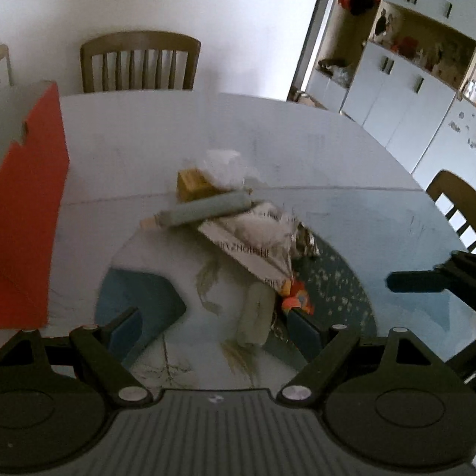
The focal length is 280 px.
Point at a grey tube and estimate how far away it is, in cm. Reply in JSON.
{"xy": [203, 212], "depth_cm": 22.7}
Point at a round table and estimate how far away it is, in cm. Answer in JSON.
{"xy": [386, 220], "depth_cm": 32.9}
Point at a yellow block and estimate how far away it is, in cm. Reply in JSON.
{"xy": [192, 184], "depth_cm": 25.1}
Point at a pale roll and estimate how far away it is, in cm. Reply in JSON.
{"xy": [255, 317], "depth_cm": 19.9}
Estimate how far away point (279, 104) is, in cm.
50.5
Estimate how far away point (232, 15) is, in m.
0.850
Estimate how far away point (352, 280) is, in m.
0.253
